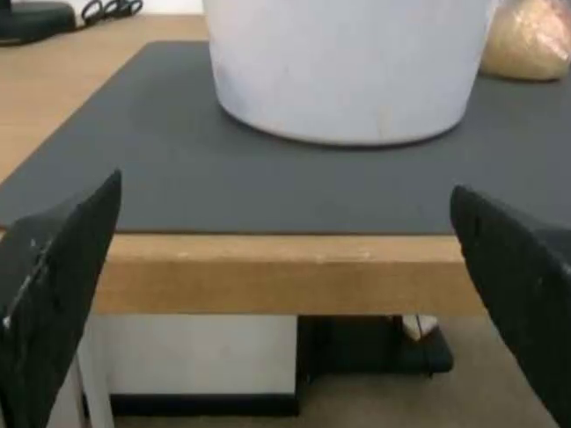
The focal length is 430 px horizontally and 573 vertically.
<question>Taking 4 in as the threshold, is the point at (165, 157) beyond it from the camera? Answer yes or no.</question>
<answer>yes</answer>
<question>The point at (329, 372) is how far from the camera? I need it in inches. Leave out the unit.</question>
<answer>48.5</answer>
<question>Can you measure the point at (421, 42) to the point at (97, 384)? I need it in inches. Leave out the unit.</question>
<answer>38.6</answer>
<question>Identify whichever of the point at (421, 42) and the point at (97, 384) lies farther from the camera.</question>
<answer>point at (97, 384)</answer>
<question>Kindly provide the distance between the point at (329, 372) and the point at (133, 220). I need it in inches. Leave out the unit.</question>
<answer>43.2</answer>
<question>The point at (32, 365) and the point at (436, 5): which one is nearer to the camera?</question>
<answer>point at (32, 365)</answer>
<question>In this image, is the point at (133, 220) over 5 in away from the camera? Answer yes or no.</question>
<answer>yes</answer>
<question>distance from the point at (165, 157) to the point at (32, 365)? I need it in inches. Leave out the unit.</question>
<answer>7.6</answer>
